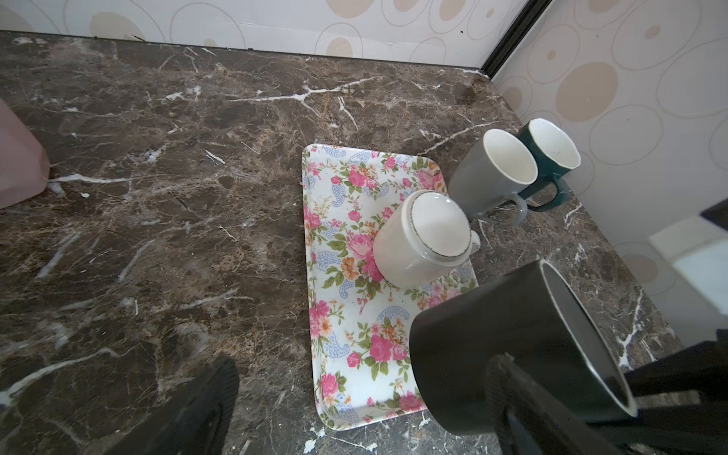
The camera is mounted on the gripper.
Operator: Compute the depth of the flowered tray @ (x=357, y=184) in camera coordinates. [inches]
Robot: 13.7in, roughly.
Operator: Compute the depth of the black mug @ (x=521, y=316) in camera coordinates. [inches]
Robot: 5.3in, roughly.
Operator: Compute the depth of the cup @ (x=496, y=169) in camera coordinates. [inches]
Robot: 11.7in, roughly.
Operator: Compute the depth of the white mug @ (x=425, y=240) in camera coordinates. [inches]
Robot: 9.3in, roughly.
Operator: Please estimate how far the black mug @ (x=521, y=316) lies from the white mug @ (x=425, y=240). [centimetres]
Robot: I'd say 11.0cm.
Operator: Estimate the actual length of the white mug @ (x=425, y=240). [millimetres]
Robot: 108mm, roughly.
